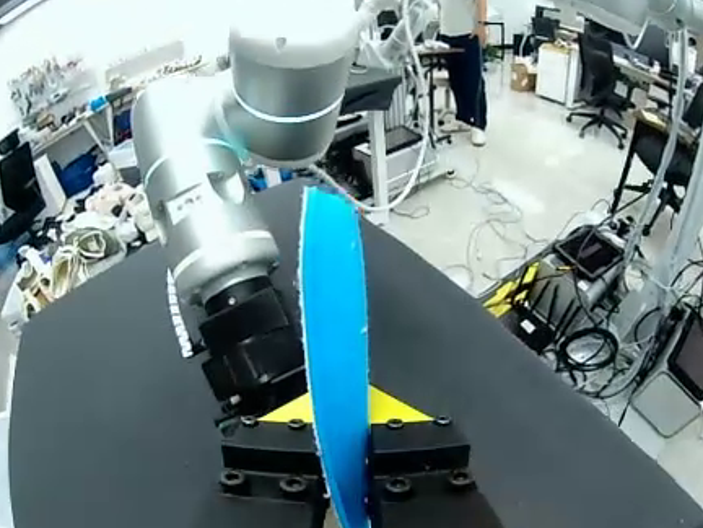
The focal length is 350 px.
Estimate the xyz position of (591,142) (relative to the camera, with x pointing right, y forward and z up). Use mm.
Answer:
(2147, 2390, 1084)

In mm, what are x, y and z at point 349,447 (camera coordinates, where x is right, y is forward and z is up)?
(-1, 83, -49)

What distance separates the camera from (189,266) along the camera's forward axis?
24.3 cm

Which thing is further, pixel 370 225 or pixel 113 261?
pixel 113 261

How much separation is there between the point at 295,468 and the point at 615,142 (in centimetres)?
364.5

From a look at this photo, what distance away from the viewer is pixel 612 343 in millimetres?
903

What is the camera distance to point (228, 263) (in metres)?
0.250

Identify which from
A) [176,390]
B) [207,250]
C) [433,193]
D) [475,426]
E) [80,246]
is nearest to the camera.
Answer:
[207,250]

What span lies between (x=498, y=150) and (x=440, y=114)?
681 mm

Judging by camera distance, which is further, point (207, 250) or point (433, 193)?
point (433, 193)

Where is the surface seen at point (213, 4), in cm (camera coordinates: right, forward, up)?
(-169.3, 311.0, 322.3)

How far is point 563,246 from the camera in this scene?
0.990m

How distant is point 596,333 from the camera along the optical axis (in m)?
0.965

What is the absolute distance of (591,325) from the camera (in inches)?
38.72

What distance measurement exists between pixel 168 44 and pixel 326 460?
15.226 feet

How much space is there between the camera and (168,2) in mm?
2769

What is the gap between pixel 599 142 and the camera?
2.391 meters

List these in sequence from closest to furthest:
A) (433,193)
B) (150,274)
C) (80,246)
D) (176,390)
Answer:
(176,390) → (150,274) → (80,246) → (433,193)

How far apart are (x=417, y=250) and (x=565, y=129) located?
7.528 feet

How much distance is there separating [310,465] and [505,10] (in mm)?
6148

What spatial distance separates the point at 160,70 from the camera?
128.37 inches

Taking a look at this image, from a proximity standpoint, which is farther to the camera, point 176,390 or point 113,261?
point 113,261

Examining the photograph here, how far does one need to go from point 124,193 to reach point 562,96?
4.144m
